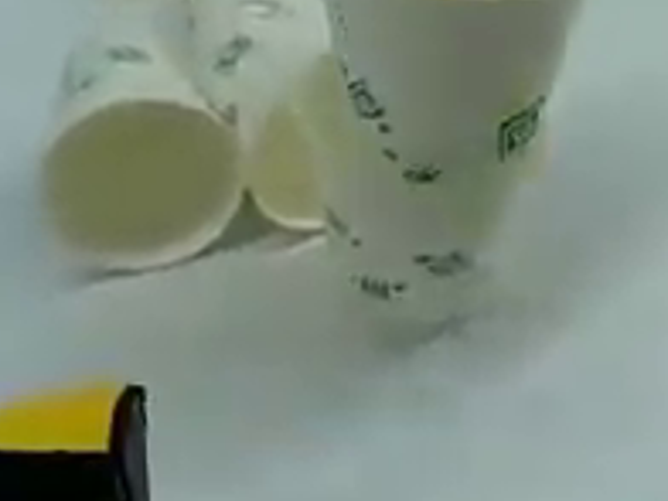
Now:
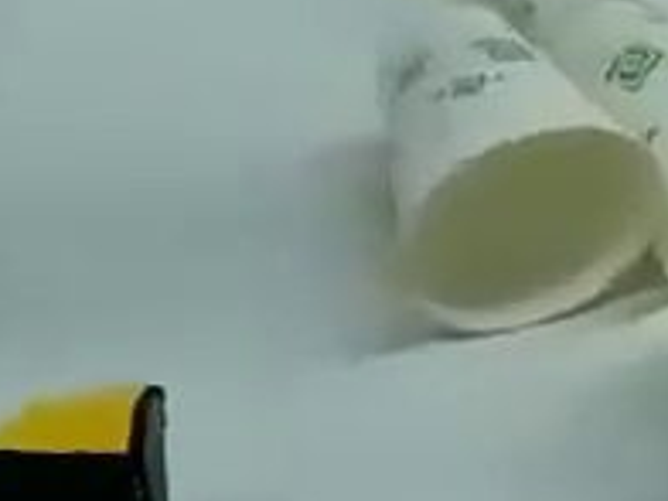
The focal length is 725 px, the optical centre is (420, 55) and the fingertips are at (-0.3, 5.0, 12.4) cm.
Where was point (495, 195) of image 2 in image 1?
[94, 163]
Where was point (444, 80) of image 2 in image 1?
[77, 82]
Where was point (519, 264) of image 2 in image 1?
[149, 217]
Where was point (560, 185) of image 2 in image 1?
[148, 147]
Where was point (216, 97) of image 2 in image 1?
out of view
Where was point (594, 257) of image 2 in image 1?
[211, 208]
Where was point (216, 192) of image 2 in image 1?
out of view
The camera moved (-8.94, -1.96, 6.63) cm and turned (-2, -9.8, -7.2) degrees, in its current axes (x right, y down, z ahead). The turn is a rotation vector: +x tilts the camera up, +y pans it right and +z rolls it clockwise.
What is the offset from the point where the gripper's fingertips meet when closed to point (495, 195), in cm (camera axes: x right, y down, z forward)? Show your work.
Same point in image 1: (94, 163)
Lens distortion: too large to triangulate
Depth by eye: about 17.6 cm
Right of the camera = (x - centre x) * depth / focal length = (495 - 420) * 17.6 / 725 = 1.8 cm
Down from the camera = (y - centre y) * depth / focal length = (195 - 55) * 17.6 / 725 = 3.4 cm
From the fingertips = (right, down, depth) - fingertips = (1.8, 3.4, 17.6) - (-0.3, 5.0, 12.4) = (2.1, -1.6, 5.2) cm
Would the fingertips close on that exact spot? no
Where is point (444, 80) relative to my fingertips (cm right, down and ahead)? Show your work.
Same point in image 1: (77, 82)
Lens distortion: too large to triangulate
Depth by eye: about 19.9 cm
Right of the camera = (x - centre x) * depth / focal length = (444 - 420) * 19.9 / 725 = 0.7 cm
Down from the camera = (y - centre y) * depth / focal length = (80 - 55) * 19.9 / 725 = 0.7 cm
From the fingertips = (right, down, depth) - fingertips = (0.7, 0.7, 19.9) - (-0.3, 5.0, 12.4) = (1.0, -4.3, 7.5) cm
Would the fingertips close on that exact spot? no
